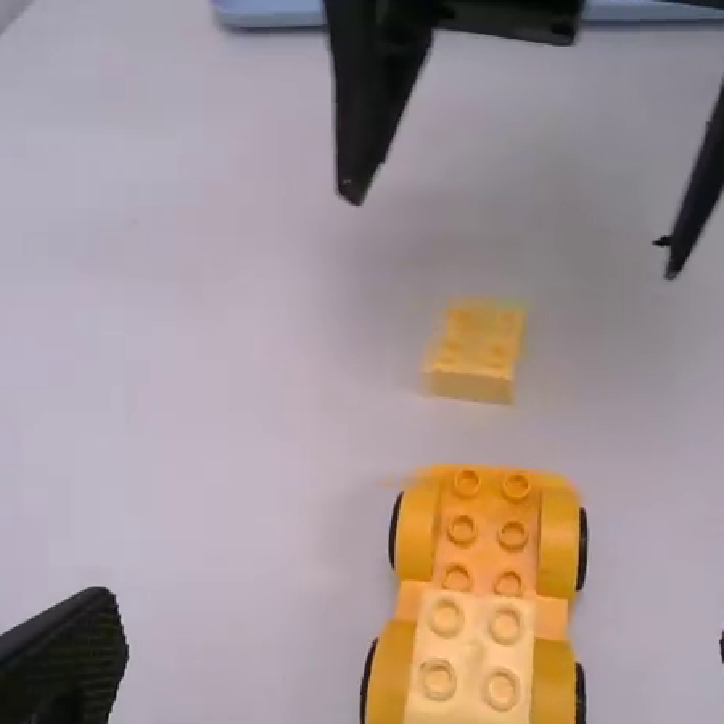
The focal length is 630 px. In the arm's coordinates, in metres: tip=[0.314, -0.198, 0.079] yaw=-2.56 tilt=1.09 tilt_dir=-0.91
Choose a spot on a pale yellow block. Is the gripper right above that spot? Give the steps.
Pale yellow block: pixel (468, 695)
Where the gripper would land: (477, 709)
Gap right in the picture ≈ -0.002 m
Gap up in the picture ≈ 0.004 m
Picture right, in the arm's axes = (cos(yaw), sin(yaw)) = (cos(-2.56), sin(-2.56)) = (-0.836, -0.549)
Picture up, in the arm's axes = (-sin(yaw), cos(yaw)) = (0.549, -0.836)
Move = gap right · picture right + gap up · picture up = -0.002 · (-0.836, -0.549) + 0.004 · (0.549, -0.836) = (0.004, -0.002) m
Target = tip + move = (0.314, -0.198) + (0.004, -0.002) = (0.318, -0.200) m
Distance to move = √(0.004² + (-0.002)²) = 0.004 m
Lined up (within 0.02 m)? 0.004 < 0.02, so yes
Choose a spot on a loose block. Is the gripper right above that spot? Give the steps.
Loose block: pixel (475, 349)
Where the gripper would land: (477, 709)
Gap right in the picture ≈ 0.005 m
Gap up in the picture ≈ 0.133 m
Picture right, in the arm's axes = (cos(yaw), sin(yaw)) = (cos(-2.56), sin(-2.56)) = (-0.836, -0.549)
Picture up, in the arm's axes = (-sin(yaw), cos(yaw)) = (0.549, -0.836)
Move = gap right · picture right + gap up · picture up = 0.005 · (-0.836, -0.549) + 0.133 · (0.549, -0.836) = (0.069, -0.114) m
Target = tip + move = (0.314, -0.198) + (0.069, -0.114) = (0.383, -0.312) m
Distance to move = √(0.069² + (-0.114)²) = 0.133 m
Lined up (within 0.02 m)? 0.133 ≥ 0.02, so no
